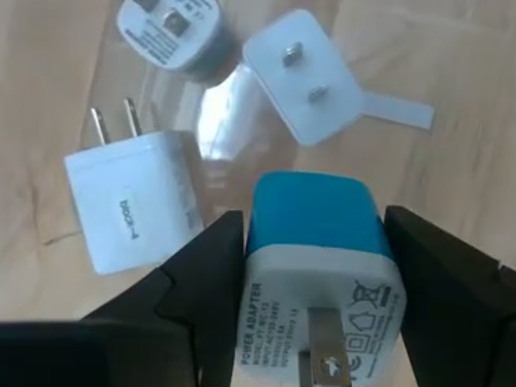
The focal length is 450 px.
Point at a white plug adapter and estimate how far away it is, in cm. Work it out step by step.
Position in the image: (127, 174)
Edge pixels: (74, 198), (188, 170)
Apparent span = √((188 − 74)² + (198 − 170)²) = 117 px
Actual span ≈ 4.2 cm
Depth = focal length × actual span ÷ apparent span = 450 × 4.2 ÷ 117 = 16.2 cm
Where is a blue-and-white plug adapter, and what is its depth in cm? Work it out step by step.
Position in the image: (324, 295)
Edge pixels: (246, 275), (404, 291)
Apparent span = √((404 − 246)² + (291 − 275)²) = 159 px
Actual span ≈ 2.9 cm
Depth = focal length × actual span ÷ apparent span = 450 × 2.9 ÷ 159 = 8.2 cm
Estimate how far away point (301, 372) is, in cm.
8.1
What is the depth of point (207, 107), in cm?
19.1
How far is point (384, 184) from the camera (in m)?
0.189
